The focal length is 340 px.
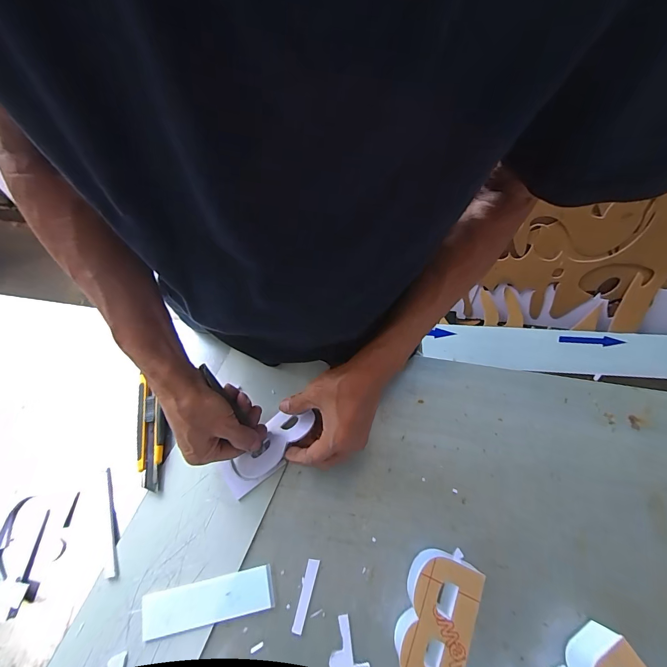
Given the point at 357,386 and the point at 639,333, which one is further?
the point at 639,333

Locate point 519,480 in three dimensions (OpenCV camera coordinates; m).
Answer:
(0.221, 0.175, 0.407)

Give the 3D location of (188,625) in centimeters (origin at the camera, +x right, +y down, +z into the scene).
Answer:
(-15.1, 30.5, 35.7)

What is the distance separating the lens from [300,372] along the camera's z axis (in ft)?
1.49

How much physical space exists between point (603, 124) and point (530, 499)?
0.38 m

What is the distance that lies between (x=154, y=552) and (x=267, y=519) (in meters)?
0.13

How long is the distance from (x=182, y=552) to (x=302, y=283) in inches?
13.33

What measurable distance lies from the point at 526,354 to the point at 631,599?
99.4cm

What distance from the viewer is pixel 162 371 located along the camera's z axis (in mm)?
327

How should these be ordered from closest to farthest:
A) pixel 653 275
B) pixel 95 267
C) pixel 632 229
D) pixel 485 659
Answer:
pixel 95 267
pixel 485 659
pixel 632 229
pixel 653 275

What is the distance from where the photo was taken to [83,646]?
1.150ft

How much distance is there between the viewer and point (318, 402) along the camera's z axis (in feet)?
1.19

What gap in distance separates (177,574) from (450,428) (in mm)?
353

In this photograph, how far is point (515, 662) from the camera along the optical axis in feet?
1.13

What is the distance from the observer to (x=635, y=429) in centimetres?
42.5

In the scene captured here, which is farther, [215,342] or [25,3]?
[215,342]

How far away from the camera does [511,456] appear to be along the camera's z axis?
1.367 ft

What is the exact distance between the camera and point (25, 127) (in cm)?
20.8

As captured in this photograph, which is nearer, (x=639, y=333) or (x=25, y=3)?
(x=25, y=3)

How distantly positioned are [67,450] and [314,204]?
18.08 inches

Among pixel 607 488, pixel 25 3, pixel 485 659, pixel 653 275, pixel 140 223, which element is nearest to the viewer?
pixel 25 3

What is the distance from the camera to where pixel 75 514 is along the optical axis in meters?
0.41

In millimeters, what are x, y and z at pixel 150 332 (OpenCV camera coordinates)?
(-176, -1, 328)
